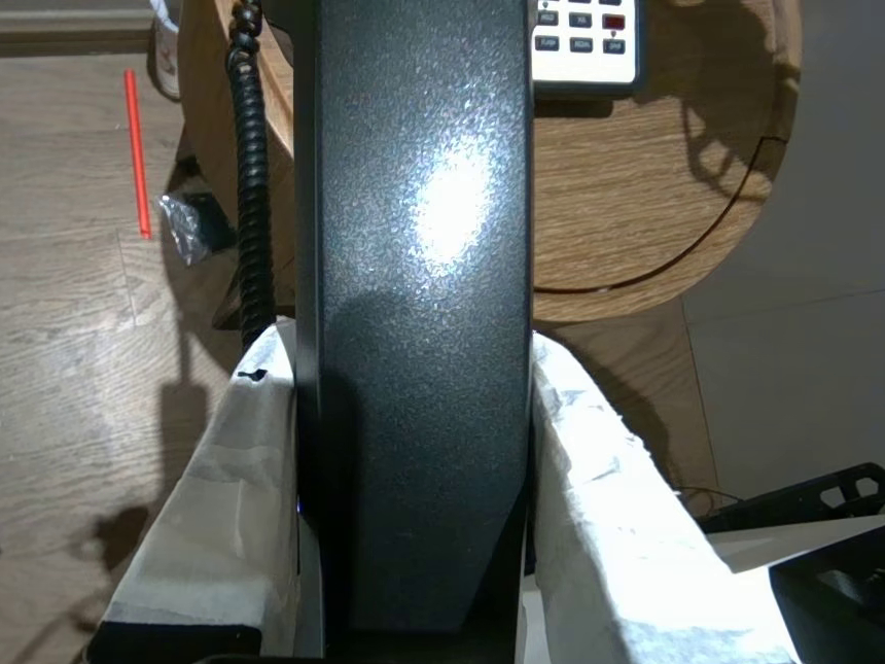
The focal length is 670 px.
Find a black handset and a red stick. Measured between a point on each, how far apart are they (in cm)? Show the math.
Black handset: at (415, 205), depth ≈ 8.9 cm
Red stick: at (137, 155), depth ≈ 90.1 cm
Difference in the image plane ≈ 40.0 cm
Depth difference = 90.1 − 8.9 = 81.2 cm
Distance = √(difference in the image plane² + depth difference²) = √(40.0² + 81.2²) = 90.5 cm
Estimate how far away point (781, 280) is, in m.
0.958
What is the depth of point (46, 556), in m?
0.824
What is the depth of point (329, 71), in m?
0.089
